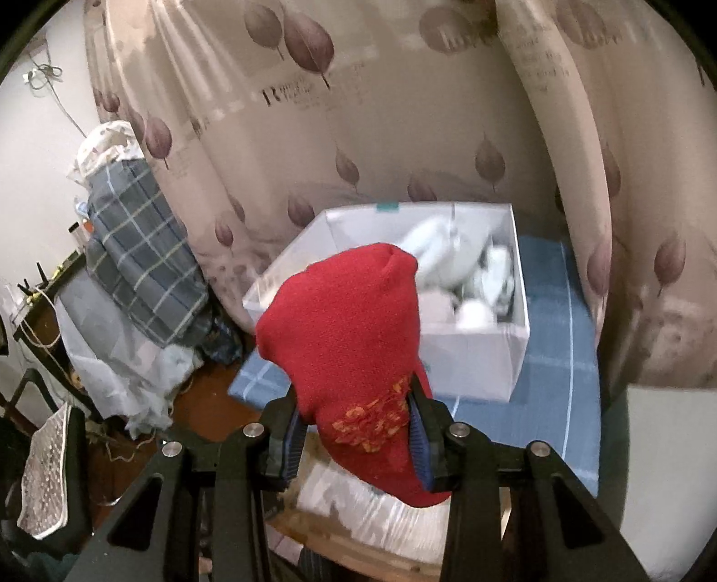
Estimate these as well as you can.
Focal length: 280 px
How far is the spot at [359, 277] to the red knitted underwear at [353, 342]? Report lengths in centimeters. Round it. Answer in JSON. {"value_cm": 2}
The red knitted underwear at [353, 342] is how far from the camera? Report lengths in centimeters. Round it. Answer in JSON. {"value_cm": 8}
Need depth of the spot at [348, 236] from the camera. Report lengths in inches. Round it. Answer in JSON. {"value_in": 18}
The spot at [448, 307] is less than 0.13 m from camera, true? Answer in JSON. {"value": false}
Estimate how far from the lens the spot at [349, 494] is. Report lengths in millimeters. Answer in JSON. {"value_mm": 396}
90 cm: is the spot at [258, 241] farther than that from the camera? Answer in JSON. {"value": false}
